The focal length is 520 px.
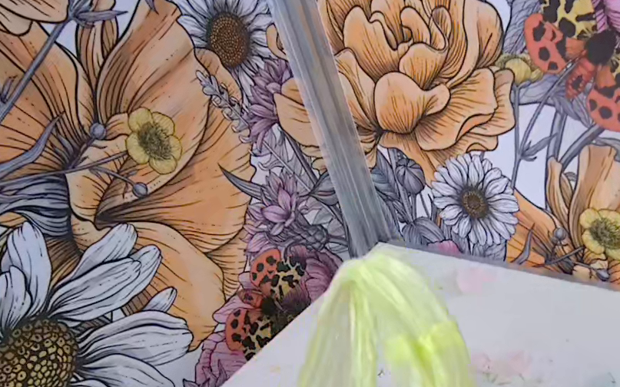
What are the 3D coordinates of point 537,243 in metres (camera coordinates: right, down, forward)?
(0.273, 0.056, 0.586)

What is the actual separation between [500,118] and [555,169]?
7.8 centimetres

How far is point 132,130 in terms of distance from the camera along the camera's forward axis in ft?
1.963

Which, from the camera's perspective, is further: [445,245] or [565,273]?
[445,245]

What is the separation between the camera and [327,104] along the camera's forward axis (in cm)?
71.5

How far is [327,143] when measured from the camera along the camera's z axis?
0.748 metres

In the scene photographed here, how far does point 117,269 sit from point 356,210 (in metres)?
0.339

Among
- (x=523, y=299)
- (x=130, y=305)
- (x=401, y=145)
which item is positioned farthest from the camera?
(x=401, y=145)

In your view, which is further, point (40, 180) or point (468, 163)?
point (468, 163)

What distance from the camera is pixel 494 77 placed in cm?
54.2

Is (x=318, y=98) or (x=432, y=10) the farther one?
(x=318, y=98)

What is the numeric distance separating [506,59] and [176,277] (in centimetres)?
42.7

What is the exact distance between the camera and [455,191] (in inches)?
25.75

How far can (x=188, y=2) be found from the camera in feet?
2.069

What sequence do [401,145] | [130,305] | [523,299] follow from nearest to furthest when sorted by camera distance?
[523,299] → [130,305] → [401,145]

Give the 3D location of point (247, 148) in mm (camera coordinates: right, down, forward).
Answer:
(-71, -44, 681)

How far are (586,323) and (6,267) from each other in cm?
56.0

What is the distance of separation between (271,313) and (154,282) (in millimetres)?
168

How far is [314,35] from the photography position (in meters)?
0.696

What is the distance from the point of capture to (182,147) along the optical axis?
0.631m

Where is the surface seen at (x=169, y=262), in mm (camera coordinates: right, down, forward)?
(-158, 81, 627)

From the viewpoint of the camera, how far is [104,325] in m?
0.584

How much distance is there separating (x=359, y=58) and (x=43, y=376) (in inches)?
19.14
